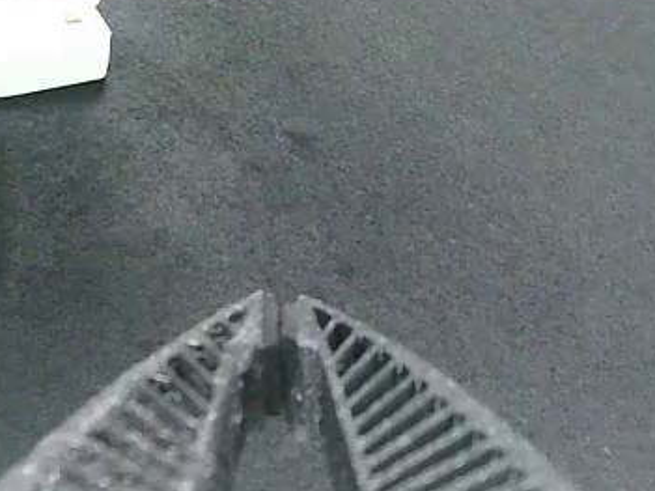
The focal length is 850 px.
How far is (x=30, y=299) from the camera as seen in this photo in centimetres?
22.4

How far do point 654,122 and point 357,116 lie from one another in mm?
131

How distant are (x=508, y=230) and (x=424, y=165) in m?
0.04

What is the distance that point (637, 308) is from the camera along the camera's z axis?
0.28m

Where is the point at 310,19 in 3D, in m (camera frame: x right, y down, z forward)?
(-0.007, -0.087, 0.322)

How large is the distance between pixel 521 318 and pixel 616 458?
4.7cm

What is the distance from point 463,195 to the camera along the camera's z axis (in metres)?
0.29

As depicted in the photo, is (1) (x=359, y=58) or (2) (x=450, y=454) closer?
(2) (x=450, y=454)

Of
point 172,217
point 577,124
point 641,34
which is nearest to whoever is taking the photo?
point 172,217

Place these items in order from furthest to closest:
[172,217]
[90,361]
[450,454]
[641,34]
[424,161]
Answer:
[641,34]
[424,161]
[172,217]
[90,361]
[450,454]

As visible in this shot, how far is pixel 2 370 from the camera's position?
0.21 metres

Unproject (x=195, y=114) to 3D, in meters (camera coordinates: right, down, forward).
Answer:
(-0.043, -0.043, 0.276)

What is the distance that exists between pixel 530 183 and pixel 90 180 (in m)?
0.15

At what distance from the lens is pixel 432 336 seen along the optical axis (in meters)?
0.25

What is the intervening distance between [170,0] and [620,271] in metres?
0.19

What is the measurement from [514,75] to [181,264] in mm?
166

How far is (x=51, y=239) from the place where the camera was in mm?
235

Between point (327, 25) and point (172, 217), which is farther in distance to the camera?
point (327, 25)

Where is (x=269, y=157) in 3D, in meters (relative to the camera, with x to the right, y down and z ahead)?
(-0.019, -0.028, 0.273)

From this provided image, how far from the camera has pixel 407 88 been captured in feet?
1.02

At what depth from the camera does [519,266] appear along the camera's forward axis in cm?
27.4

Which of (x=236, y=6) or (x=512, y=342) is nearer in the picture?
(x=512, y=342)

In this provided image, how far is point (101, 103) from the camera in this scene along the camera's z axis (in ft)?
0.88
